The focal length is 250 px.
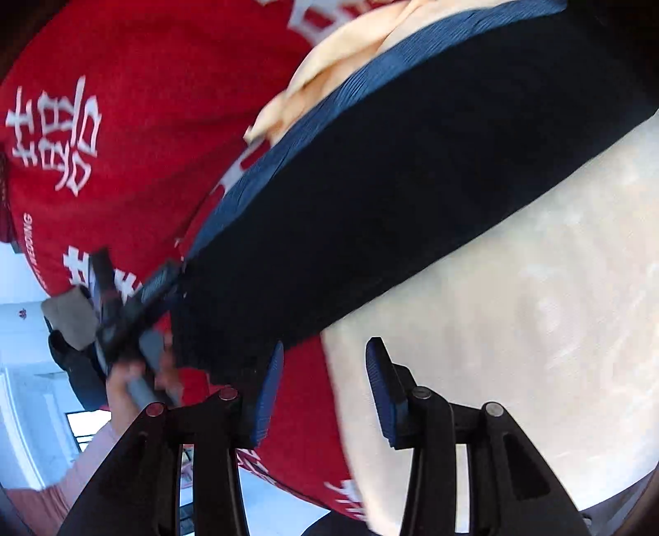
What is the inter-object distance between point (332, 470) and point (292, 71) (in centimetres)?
41.1

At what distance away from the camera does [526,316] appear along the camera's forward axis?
0.331ft

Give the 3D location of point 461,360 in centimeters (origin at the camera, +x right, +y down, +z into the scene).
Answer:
(8.0, 4.7, 12.5)

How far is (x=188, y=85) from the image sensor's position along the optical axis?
182mm

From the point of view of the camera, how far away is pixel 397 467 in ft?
0.485

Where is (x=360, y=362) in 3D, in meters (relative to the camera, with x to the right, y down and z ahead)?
(0.026, 0.057, 0.170)

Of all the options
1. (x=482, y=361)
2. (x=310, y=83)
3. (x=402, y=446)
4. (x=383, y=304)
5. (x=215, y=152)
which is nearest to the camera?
(x=402, y=446)

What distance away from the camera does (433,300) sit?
13.8 cm

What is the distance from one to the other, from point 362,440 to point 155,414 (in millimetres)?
159

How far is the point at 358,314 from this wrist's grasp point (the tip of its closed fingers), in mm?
50

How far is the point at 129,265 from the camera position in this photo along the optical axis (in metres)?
0.497

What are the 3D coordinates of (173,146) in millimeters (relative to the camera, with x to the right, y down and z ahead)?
(-194, -172, 251)

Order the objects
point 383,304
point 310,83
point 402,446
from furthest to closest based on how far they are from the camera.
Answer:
point 310,83, point 383,304, point 402,446

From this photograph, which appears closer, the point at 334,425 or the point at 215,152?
the point at 334,425

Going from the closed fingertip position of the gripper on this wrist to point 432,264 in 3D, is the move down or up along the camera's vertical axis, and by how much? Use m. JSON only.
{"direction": "up", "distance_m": 0.046}

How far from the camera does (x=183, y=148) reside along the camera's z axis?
0.259 m

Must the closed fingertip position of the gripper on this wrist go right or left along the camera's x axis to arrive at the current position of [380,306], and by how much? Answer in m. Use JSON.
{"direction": "right", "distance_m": 0.036}

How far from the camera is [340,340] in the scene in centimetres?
18.1

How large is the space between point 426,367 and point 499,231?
0.091 metres

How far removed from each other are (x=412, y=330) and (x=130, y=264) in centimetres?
64.3

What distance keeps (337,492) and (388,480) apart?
80 mm

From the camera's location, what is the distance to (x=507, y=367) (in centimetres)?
10.6

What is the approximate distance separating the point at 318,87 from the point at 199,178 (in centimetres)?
22.2

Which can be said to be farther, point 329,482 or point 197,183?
point 197,183

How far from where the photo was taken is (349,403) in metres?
0.175

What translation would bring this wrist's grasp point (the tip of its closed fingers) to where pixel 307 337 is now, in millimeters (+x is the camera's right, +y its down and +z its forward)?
(-14, 9, 69)

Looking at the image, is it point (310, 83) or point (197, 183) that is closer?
point (310, 83)
